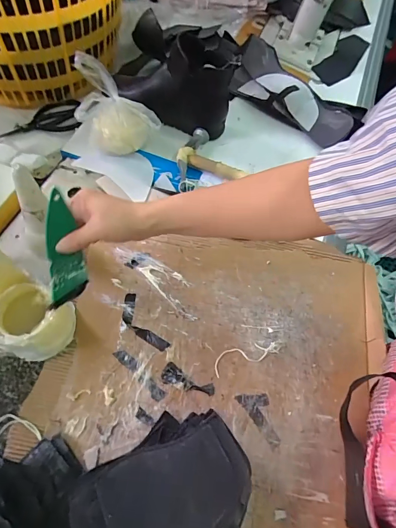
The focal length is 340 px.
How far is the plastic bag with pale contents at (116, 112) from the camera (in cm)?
57.3
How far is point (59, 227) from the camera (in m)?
0.38
